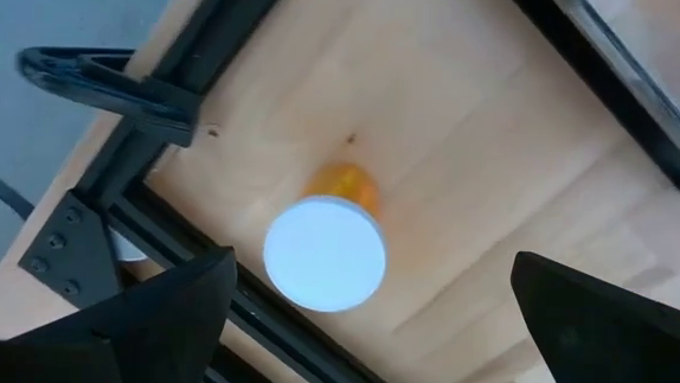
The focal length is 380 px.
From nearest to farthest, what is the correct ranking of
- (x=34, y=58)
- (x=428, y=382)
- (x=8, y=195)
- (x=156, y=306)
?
1. (x=156, y=306)
2. (x=34, y=58)
3. (x=428, y=382)
4. (x=8, y=195)

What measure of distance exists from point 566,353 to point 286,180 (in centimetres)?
14.8

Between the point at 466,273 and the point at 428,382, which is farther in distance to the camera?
the point at 428,382

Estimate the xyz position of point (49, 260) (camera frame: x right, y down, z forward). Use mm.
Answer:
(-157, 37, 204)

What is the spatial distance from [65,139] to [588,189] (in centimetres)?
137.1

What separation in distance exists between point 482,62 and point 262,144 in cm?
11.2

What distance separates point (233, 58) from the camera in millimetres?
182

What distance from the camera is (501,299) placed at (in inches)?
8.37

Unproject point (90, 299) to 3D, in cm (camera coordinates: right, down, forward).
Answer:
(-13.9, 6.0, 21.0)

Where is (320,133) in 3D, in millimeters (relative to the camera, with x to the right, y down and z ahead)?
(-10, -29, 192)

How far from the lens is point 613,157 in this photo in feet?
0.598

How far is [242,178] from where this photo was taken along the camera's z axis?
0.204m

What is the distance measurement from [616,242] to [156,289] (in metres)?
0.216

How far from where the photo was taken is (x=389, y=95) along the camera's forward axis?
18.3 centimetres

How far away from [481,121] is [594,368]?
0.422ft

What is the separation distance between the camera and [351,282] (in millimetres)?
140

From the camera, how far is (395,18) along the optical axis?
0.564ft

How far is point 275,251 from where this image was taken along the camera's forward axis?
140 mm

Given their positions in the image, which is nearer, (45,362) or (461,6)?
(45,362)

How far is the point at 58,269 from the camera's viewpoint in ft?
0.673

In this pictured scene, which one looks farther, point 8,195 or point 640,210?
point 8,195

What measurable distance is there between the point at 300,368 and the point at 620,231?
18.7 cm

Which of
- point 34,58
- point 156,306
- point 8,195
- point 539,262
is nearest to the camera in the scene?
point 156,306
